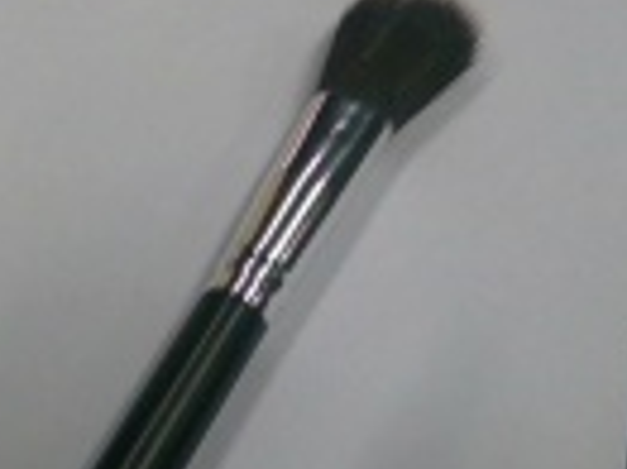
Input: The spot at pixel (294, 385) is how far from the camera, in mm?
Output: 171 millimetres
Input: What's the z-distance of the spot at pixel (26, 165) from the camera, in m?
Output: 0.192 metres
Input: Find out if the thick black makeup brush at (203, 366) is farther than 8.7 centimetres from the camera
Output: yes
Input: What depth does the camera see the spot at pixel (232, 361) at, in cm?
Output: 16.1 centimetres
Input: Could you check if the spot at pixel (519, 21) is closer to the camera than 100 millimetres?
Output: no
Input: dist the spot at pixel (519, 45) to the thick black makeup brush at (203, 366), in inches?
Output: 3.9 inches
